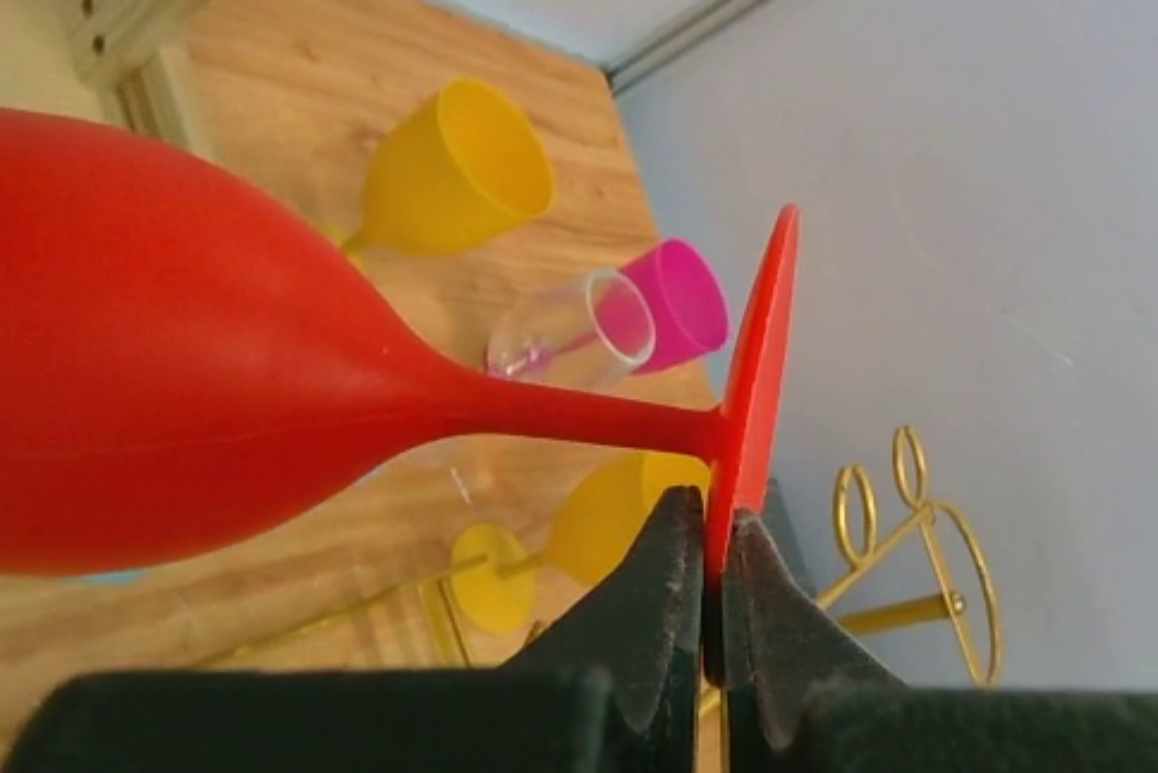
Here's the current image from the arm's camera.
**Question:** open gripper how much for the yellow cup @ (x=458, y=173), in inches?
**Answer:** 2.9

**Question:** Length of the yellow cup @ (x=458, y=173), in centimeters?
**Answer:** 10.7

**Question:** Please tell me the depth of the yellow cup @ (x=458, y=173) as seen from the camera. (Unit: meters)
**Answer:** 0.477

